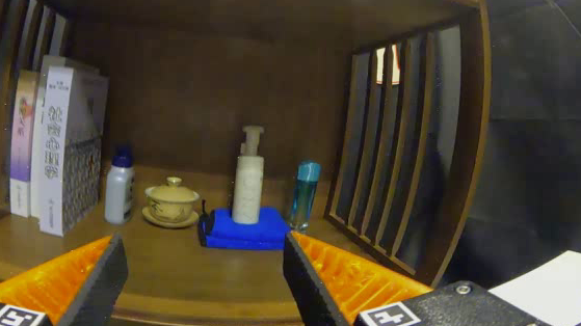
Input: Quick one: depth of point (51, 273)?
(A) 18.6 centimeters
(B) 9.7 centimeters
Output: B
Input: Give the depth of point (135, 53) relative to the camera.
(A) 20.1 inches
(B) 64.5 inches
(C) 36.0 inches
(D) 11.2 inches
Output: A
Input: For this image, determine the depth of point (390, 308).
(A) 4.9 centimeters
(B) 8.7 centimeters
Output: B
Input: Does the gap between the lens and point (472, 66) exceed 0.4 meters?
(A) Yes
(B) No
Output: B
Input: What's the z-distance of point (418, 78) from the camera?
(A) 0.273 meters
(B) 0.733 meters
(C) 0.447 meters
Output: C
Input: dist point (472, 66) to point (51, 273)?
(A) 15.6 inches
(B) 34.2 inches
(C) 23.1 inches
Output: A
